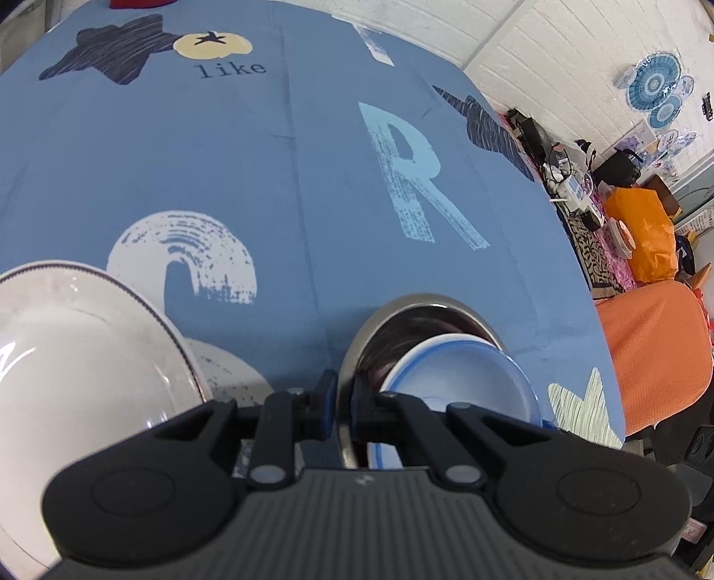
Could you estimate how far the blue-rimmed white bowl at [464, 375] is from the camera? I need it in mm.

176 mm

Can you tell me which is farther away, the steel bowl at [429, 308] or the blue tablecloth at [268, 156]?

The blue tablecloth

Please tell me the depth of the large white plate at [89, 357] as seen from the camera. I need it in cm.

13 cm

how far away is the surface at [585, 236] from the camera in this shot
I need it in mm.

773 mm

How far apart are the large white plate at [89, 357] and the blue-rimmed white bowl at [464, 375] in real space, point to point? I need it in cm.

20 cm

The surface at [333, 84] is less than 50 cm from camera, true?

Yes

